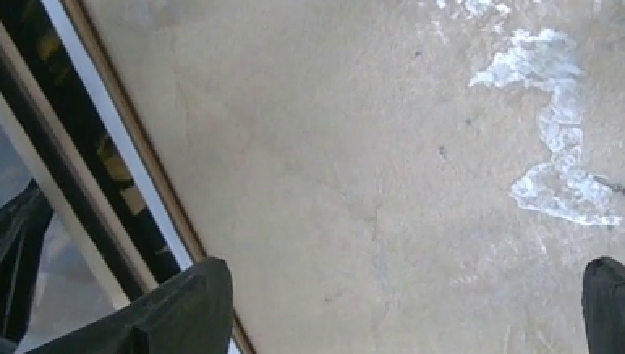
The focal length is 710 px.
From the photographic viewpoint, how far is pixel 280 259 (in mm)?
286

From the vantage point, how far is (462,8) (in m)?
0.191

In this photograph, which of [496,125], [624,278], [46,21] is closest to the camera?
[624,278]

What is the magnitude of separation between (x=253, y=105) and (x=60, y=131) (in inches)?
4.22

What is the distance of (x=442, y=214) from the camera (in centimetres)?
22.5

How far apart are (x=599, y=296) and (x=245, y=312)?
210mm

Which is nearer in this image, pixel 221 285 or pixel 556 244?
pixel 221 285

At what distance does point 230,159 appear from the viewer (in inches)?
10.96

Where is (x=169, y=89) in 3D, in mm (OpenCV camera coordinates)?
(-54, -33, 283)

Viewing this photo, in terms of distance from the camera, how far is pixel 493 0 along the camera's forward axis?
0.184m

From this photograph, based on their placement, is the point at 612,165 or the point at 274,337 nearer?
the point at 612,165

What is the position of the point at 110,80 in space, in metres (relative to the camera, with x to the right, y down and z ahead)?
(-0.080, -0.039, 0.300)

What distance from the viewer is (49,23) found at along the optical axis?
0.306m

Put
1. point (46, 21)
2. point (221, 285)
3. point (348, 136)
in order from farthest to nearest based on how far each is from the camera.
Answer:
1. point (46, 21)
2. point (348, 136)
3. point (221, 285)

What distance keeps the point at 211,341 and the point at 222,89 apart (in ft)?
0.474

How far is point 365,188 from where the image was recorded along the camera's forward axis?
9.50 inches

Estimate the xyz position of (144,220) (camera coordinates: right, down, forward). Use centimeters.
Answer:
(-7.4, 2.0, 33.0)

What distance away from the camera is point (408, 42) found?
0.206m

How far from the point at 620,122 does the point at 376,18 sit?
7.7cm

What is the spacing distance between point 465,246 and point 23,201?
0.193m

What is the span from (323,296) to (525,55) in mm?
136

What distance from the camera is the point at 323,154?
24.7 cm

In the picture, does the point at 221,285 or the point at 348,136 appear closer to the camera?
the point at 221,285
